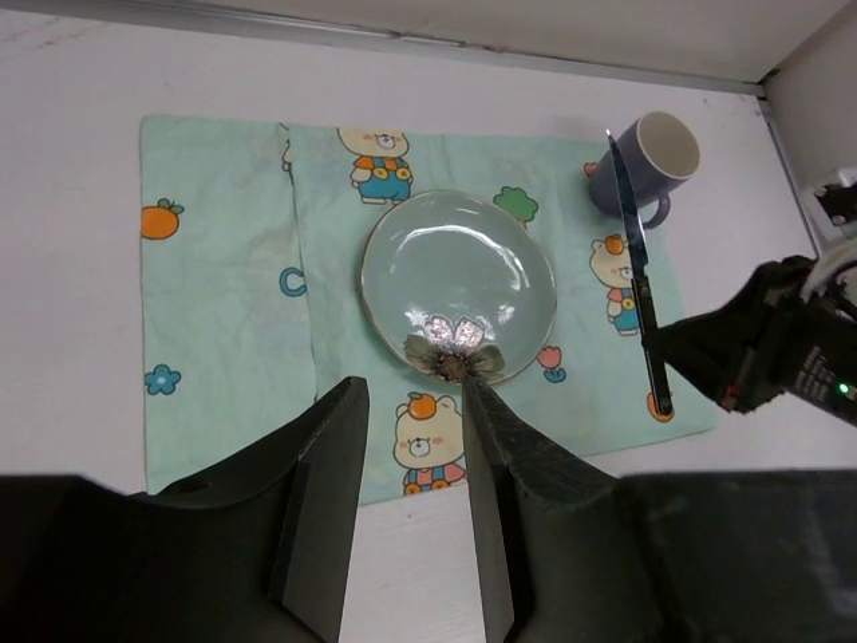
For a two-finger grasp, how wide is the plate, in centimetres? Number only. 19.9
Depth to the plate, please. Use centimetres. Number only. 51.6
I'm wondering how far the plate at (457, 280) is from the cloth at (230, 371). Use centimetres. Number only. 22.5
